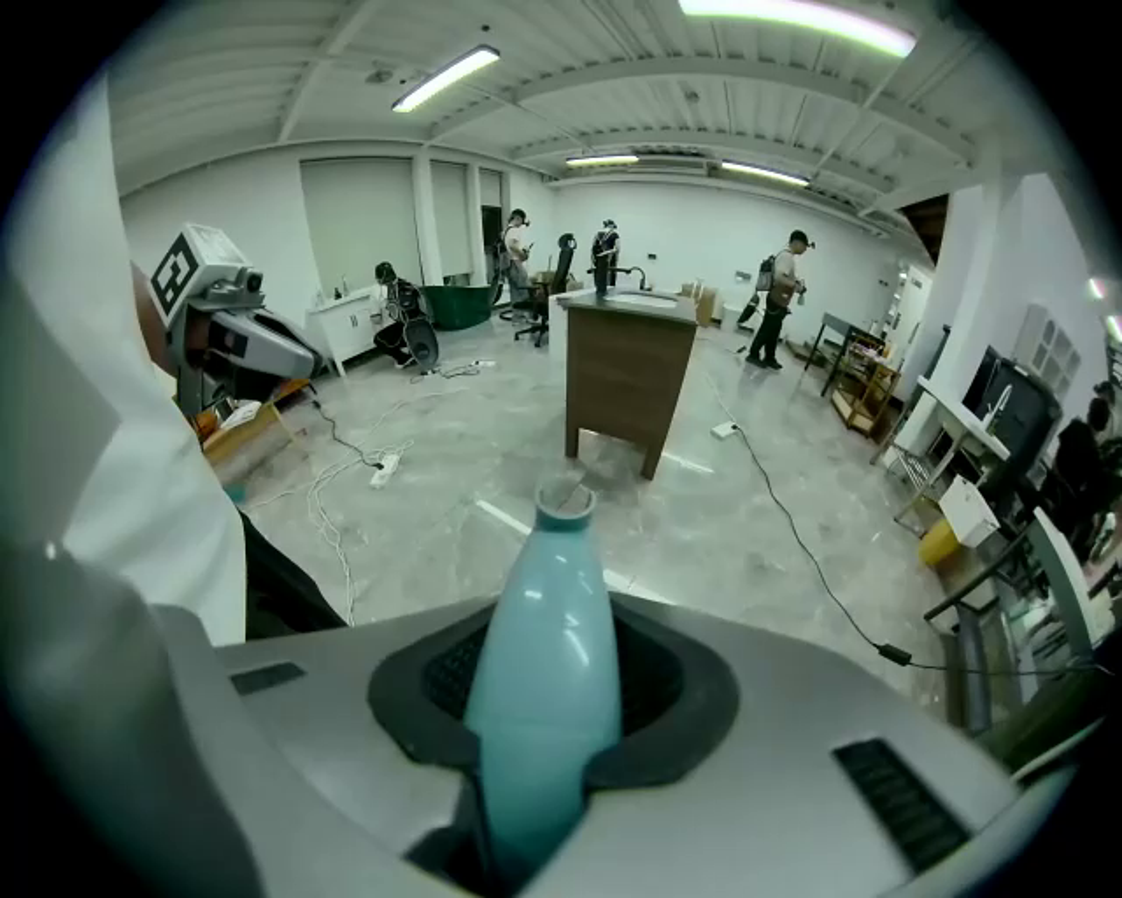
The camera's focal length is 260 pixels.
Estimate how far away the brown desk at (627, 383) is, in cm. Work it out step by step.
True size ≈ 45.9 cm
Edges: (565, 375), (680, 390)
Size in pixels = √((680 − 565)² + (390 − 375)²) = 116 px
Distance from the camera = focal length × true size / size in pixels = 260 × 45.9 / 116 = 102.9 cm
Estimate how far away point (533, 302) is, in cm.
251.8
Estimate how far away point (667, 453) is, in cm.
141.6
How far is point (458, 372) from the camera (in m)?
2.244
